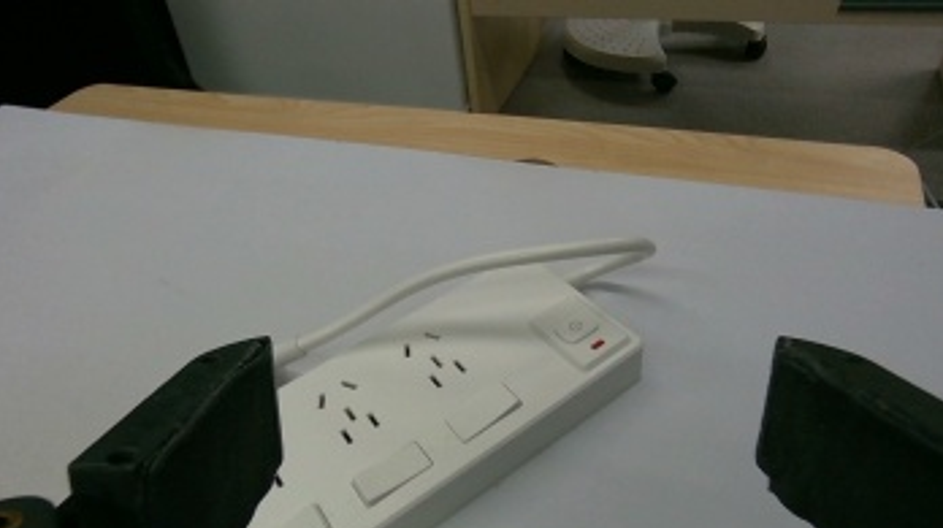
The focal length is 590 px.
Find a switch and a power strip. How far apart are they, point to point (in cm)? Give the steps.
Switch: pixel (380, 480), depth ≈ 22.2 cm
Power strip: pixel (415, 418), depth ≈ 24.1 cm
Difference across the image ≈ 2.3 cm
Depth difference = 24.1 − 22.2 = 1.9 cm
Straight-line distance = √(difference across the image² + depth difference²) = √(2.3² + 1.9²) = 3.0 cm
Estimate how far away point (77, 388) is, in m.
0.310
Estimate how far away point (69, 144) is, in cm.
51.2
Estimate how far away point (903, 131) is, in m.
1.402
